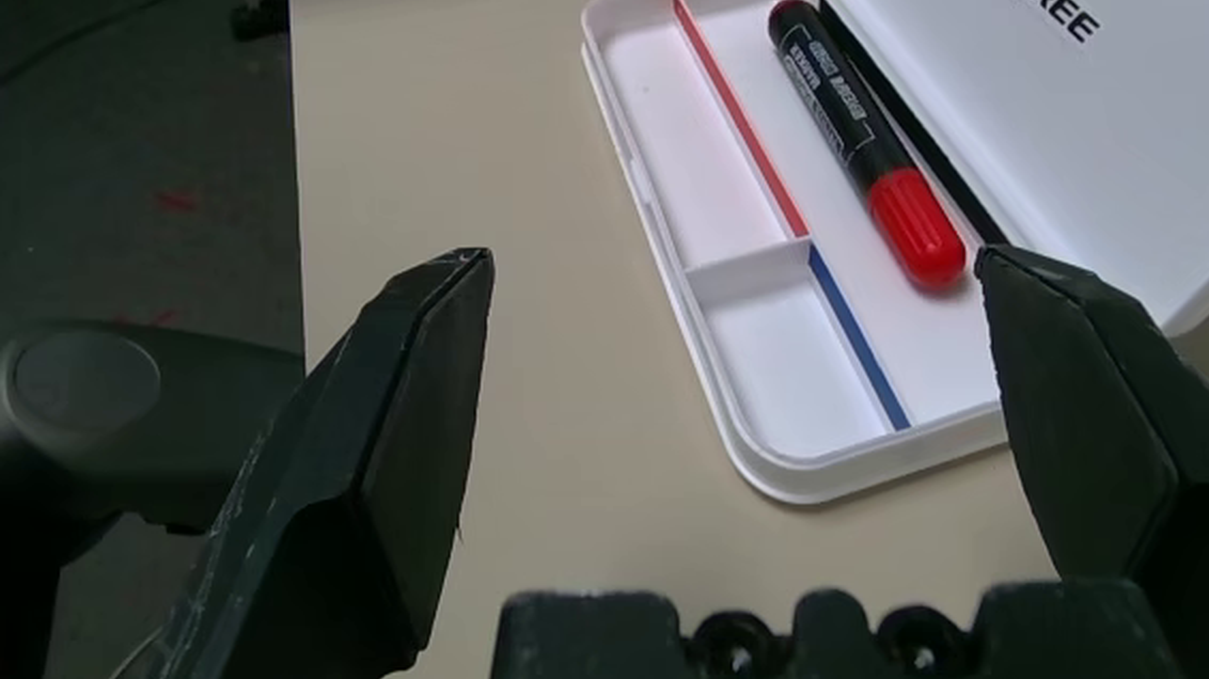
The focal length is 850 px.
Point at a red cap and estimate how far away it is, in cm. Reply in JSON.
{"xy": [923, 240], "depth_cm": 22.0}
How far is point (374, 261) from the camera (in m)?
0.24
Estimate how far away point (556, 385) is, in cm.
21.2
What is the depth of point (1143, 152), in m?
0.19
